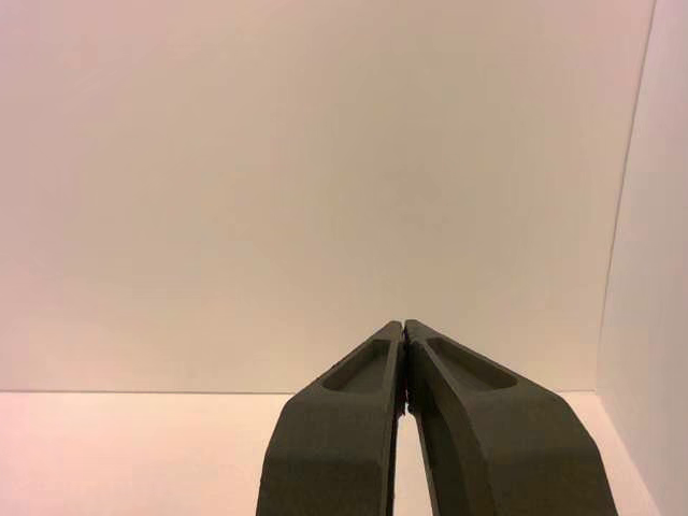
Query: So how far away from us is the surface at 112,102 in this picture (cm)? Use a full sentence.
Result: The distance between the lens and the surface at 112,102 is 51 centimetres.
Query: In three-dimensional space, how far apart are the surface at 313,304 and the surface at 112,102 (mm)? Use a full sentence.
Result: The surface at 112,102 lies at a distance from the surface at 313,304 of about 313 millimetres.
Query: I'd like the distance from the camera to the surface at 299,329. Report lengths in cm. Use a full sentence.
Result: The surface at 299,329 lies at roughly 58 centimetres from the camera.
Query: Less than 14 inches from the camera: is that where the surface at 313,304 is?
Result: no
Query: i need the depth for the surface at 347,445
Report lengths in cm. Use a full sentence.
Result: In this image, the depth of the surface at 347,445 is roughly 7 centimetres.
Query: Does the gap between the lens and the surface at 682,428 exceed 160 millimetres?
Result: yes
